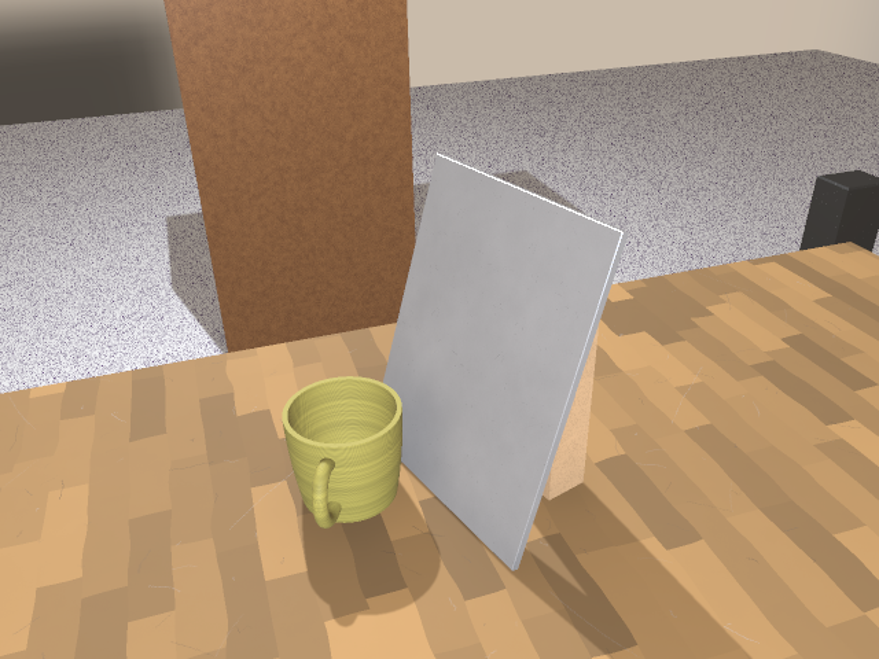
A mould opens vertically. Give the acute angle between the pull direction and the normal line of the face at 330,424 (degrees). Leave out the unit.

85

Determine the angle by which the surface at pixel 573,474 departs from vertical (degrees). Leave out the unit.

0

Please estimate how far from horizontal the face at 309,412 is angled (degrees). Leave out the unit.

87

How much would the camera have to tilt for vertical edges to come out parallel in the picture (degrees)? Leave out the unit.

30

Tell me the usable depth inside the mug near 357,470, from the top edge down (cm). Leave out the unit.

6.9

